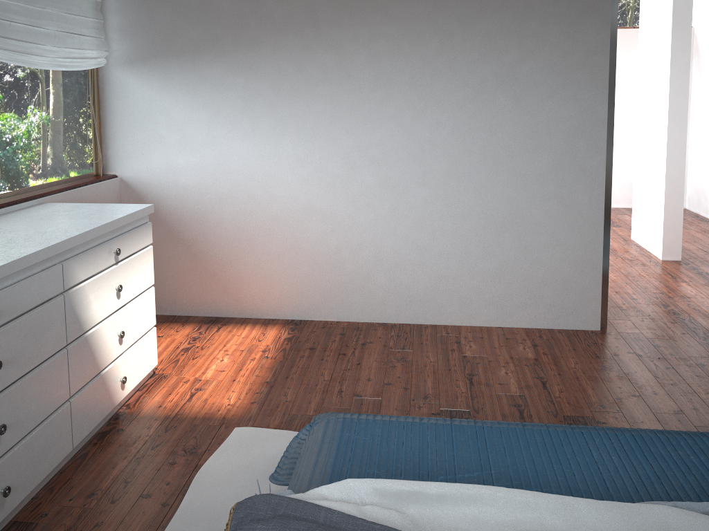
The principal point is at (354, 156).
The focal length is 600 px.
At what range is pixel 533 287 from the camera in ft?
11.9

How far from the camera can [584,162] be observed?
3.53 metres

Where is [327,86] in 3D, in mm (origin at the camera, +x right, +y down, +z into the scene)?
(-166, -424, 3661)

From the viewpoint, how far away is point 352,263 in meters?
3.75

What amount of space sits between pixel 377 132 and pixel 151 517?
2268 millimetres

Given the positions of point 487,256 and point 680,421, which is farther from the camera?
point 487,256

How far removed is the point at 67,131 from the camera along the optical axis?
11.5 feet

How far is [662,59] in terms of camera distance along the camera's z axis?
5112mm

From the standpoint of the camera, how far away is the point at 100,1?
3.71 meters

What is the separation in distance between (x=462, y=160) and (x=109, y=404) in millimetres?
2233

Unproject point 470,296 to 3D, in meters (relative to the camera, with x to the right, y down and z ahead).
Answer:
(0.71, 0.86, 3.69)

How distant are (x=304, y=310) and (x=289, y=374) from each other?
0.75 m

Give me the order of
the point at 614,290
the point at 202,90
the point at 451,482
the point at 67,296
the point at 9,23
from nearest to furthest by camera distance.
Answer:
1. the point at 451,482
2. the point at 67,296
3. the point at 9,23
4. the point at 202,90
5. the point at 614,290

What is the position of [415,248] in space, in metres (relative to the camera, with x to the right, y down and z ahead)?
(0.37, 0.57, 3.70)

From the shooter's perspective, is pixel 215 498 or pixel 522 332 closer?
pixel 215 498

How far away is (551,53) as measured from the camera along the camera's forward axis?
349cm

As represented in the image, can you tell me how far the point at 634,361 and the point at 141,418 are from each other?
248cm

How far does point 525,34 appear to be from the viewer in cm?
350

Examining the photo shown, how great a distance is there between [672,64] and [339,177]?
3.10 metres

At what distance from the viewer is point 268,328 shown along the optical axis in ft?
12.1

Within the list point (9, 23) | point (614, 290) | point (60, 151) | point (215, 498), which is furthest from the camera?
point (614, 290)

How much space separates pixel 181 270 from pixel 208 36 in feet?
4.92

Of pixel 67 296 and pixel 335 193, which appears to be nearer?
pixel 67 296
